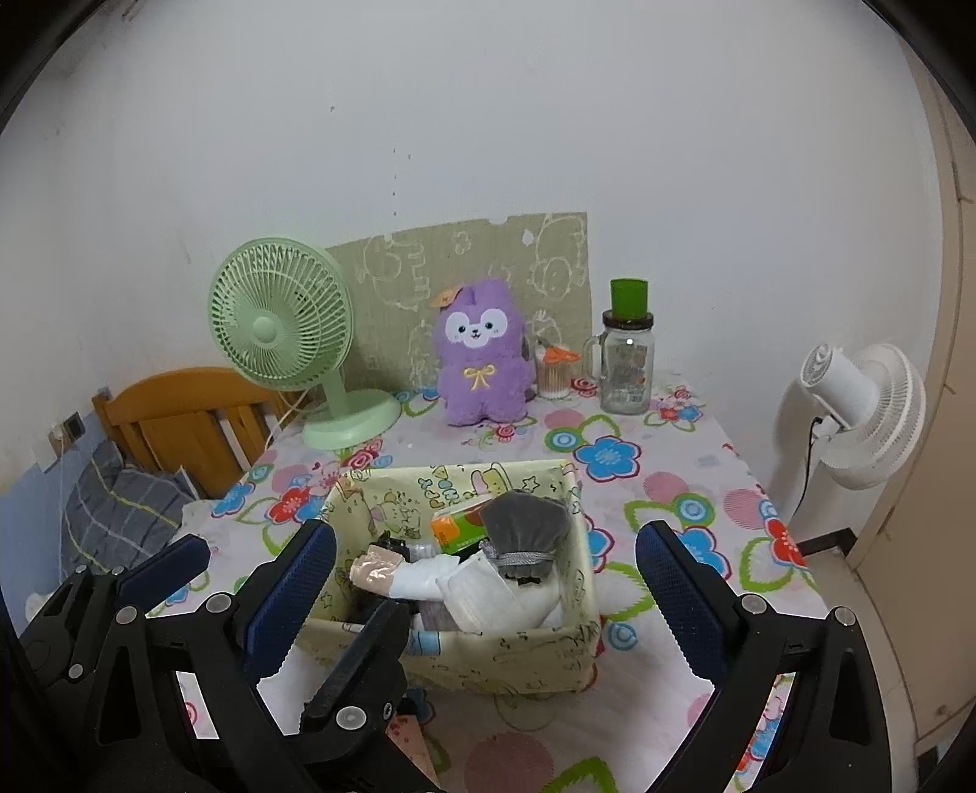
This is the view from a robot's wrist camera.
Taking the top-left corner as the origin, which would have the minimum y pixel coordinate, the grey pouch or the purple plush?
the purple plush
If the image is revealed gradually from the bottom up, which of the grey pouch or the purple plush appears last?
the purple plush
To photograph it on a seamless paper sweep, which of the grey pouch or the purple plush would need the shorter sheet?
the grey pouch
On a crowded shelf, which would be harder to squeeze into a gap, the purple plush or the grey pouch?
the purple plush
